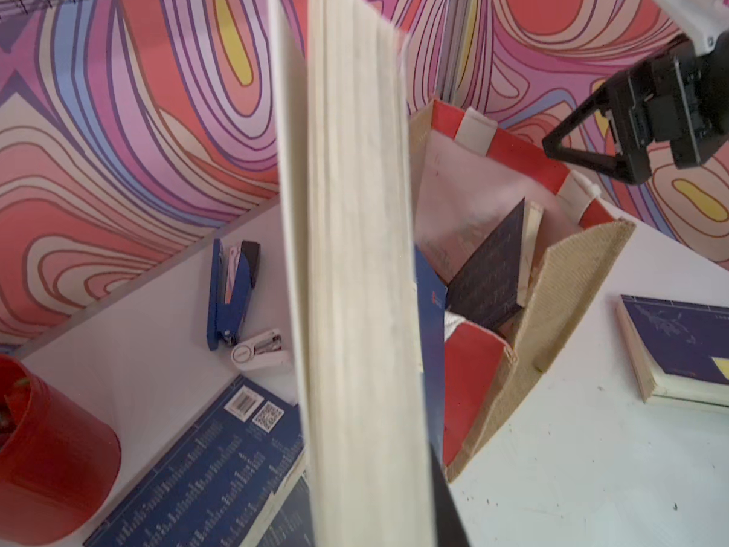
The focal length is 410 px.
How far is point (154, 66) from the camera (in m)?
0.475
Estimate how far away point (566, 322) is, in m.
0.429
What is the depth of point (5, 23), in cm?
36.8
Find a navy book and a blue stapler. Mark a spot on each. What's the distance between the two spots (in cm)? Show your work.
Navy book: at (166, 539), depth ≈ 35.2 cm
Blue stapler: at (235, 262), depth ≈ 56.4 cm
Offset in the image plane ≈ 21.5 cm
Depth offset = 56.4 − 35.2 = 21.2 cm
Distance = √(offset in the image plane² + depth offset²) = √(21.5² + 21.2²) = 30.2 cm
